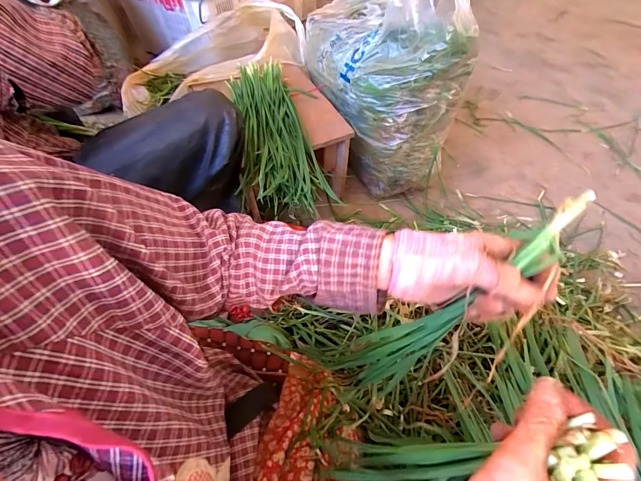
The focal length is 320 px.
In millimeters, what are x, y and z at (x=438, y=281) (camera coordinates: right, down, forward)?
(102, 36, 272)

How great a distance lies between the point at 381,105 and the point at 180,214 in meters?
0.643

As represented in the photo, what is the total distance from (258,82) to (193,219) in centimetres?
64.1

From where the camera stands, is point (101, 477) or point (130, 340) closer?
point (101, 477)

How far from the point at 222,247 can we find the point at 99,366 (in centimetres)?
14.4

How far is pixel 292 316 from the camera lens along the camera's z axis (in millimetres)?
741

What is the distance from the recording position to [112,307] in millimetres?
213

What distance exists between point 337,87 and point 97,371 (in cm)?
86.0

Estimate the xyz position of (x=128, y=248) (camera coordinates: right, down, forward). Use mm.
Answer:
(-137, 6, 233)

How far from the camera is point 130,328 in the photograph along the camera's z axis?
22.7cm

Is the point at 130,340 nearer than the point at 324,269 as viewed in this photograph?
Yes

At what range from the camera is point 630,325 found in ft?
2.628

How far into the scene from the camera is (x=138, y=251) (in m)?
0.236

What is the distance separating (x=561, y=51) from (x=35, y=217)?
223.8 centimetres

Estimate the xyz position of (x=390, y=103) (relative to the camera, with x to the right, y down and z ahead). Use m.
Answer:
(0.177, -0.344, 0.798)

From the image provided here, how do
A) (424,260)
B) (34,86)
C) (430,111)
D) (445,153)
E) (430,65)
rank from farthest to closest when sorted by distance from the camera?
(445,153) → (430,111) → (430,65) → (34,86) → (424,260)

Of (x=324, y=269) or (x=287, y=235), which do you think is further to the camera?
(x=287, y=235)

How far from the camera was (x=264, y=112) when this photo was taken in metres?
0.801

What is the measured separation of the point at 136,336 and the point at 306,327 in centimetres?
50.1

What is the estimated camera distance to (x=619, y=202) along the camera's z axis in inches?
41.85

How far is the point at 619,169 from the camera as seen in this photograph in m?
1.153

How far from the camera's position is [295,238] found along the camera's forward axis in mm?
337

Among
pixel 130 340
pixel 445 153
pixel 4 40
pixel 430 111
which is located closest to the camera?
pixel 130 340
